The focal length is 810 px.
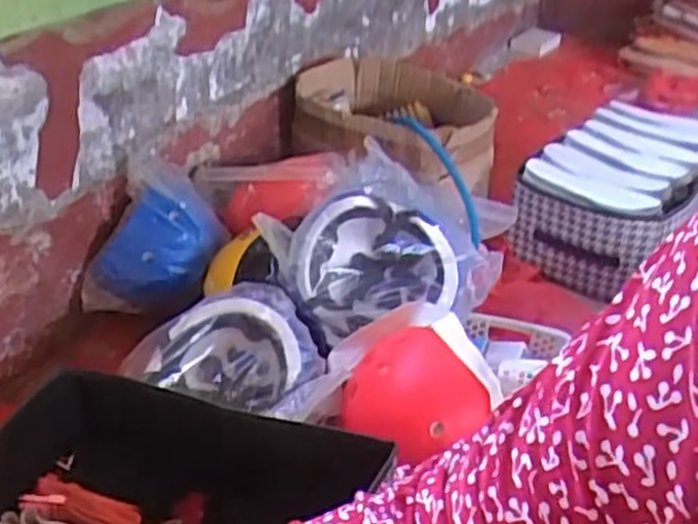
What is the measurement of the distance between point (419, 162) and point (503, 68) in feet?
4.280

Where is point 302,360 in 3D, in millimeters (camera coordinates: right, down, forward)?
(-61, 128, 1056)

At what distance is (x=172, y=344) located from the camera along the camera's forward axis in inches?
42.27

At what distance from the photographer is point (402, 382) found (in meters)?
1.009

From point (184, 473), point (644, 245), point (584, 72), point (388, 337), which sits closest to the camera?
point (184, 473)

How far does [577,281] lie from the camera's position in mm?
1482

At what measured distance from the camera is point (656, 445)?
0.247 metres

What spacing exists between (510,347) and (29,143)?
2.431 feet

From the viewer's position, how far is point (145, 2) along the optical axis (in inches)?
49.17

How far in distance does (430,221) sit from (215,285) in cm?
33.5

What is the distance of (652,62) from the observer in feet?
8.001

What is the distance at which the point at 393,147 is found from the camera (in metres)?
1.367

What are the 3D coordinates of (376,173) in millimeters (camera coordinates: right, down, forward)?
(38, -126, 1155)

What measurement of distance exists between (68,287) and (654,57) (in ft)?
6.334

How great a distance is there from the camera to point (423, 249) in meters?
1.176

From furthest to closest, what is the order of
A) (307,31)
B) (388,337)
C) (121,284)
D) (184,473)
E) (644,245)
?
(307,31) > (644,245) > (121,284) > (388,337) > (184,473)

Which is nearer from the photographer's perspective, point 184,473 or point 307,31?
point 184,473

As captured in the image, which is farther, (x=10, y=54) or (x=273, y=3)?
(x=273, y=3)

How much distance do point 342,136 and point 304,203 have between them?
23.2 centimetres

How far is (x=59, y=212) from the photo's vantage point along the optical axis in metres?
1.187

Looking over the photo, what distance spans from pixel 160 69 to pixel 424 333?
0.602 m

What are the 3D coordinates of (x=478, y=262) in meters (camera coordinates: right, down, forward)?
(0.186, 0.001, 1.170)

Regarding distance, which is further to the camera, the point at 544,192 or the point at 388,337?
the point at 544,192
